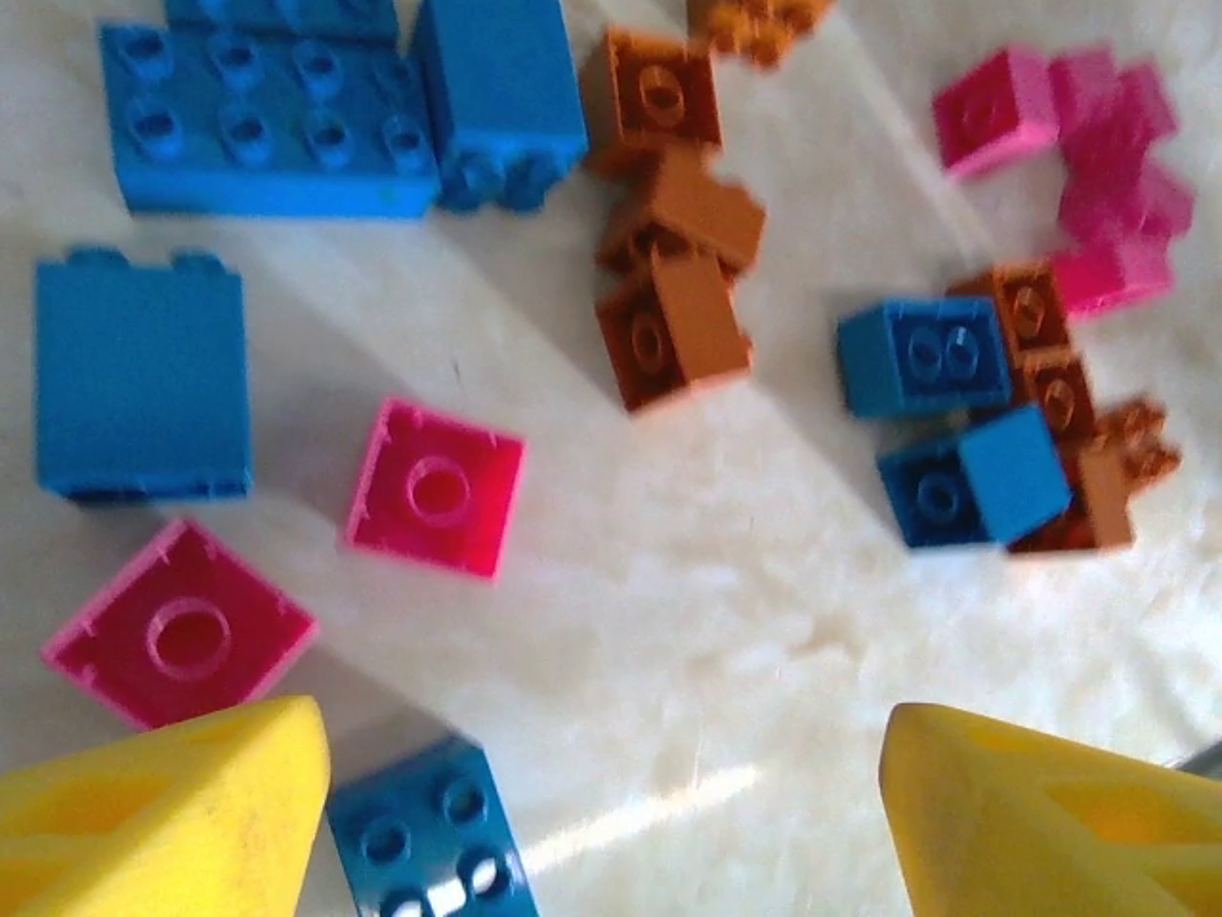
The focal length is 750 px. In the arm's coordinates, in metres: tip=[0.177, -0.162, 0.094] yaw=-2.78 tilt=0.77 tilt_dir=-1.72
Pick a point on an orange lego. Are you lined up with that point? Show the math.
Orange lego: pixel (673, 333)
Where the gripper would land if it went straight down: (438, 681)
Gap right in the image ≈ 0.043 m
Gap up in the image ≈ 0.079 m
Image right, in the arm's axes = (cos(yaw), sin(yaw)) = (cos(-2.78), sin(-2.78)) = (-0.935, -0.354)
Image up, in the arm's axes = (-sin(yaw), cos(yaw)) = (0.354, -0.935)
Move = gap right × image right + gap up × image up = 0.043 × (-0.935, -0.354) + 0.079 × (0.354, -0.935) = (-0.012, -0.089) m
Target = tip + move = (0.177, -0.162) + (-0.012, -0.089) = (0.165, -0.251) m
Length of the move = √((-0.012)² + (-0.089)²) = 0.090 m
Lined up (within 0.02 m)? 0.090 ≥ 0.02, so no
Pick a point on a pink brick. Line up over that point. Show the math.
Pink brick: pixel (995, 119)
Where the gripper would land if it went straight down: (438, 681)
Gap right in the image ≈ 0.176 m
Gap up in the image ≈ 0.183 m
Image right, in the arm's axes = (cos(yaw), sin(yaw)) = (cos(-2.78), sin(-2.78)) = (-0.935, -0.354)
Image up, in the arm's axes = (-sin(yaw), cos(yaw)) = (0.354, -0.935)
Move = gap right × image right + gap up × image up = 0.176 × (-0.935, -0.354) + 0.183 × (0.354, -0.935) = (-0.100, -0.233) m
Target = tip + move = (0.177, -0.162) + (-0.100, -0.233) = (0.077, -0.395) m
Length of the move = √((-0.100)² + (-0.233)²) = 0.254 m
Lined up to begin with (within 0.02 m)? 0.254 ≥ 0.02, so no
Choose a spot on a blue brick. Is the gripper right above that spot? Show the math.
Blue brick: pixel (142, 405)
Where the gripper would land if it went straight down: (438, 681)
Gap right in the image ≈ -0.061 m
Gap up in the image ≈ 0.049 m
Image right, in the arm's axes = (cos(yaw), sin(yaw)) = (cos(-2.78), sin(-2.78)) = (-0.935, -0.354)
Image up, in the arm's axes = (-sin(yaw), cos(yaw)) = (0.354, -0.935)
Move = gap right × image right + gap up × image up = -0.061 × (-0.935, -0.354) + 0.049 × (0.354, -0.935) = (0.074, -0.024) m
Target = tip + move = (0.177, -0.162) + (0.074, -0.024) = (0.251, -0.186) m
Length of the move = √(0.074² + (-0.024)²) = 0.078 m
Lined up (within 0.02 m)? 0.078 ≥ 0.02, so no
